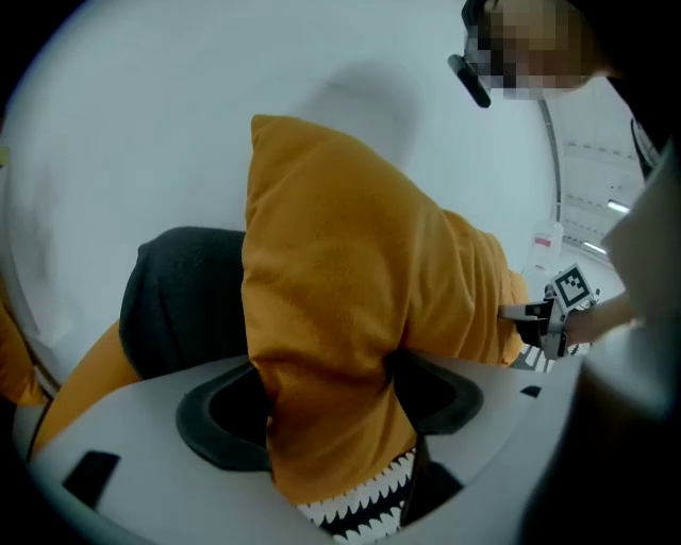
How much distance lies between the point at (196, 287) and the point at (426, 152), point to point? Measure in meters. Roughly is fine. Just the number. 0.46
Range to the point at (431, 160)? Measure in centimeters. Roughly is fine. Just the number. 27
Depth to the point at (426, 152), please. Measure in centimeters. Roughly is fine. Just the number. 26
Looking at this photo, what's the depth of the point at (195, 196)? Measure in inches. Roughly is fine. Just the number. 7
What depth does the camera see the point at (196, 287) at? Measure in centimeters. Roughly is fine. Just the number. 15
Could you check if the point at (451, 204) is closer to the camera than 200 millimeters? No.
